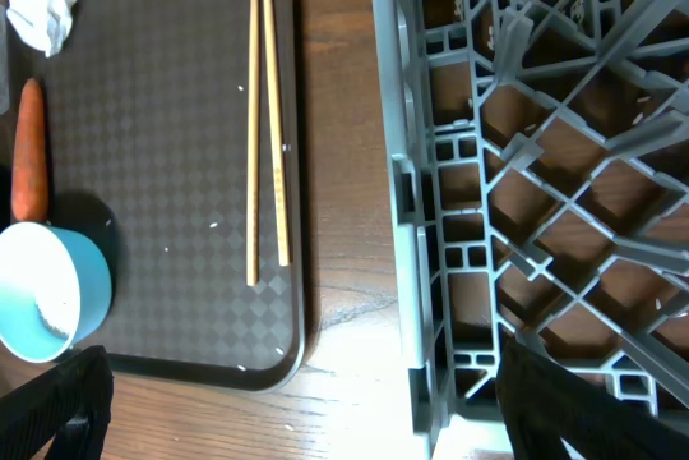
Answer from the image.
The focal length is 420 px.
The orange carrot is at a depth of 15.0 in.
Centering the tool tip on the orange carrot calls for a sideways translation of 10.3 in left.
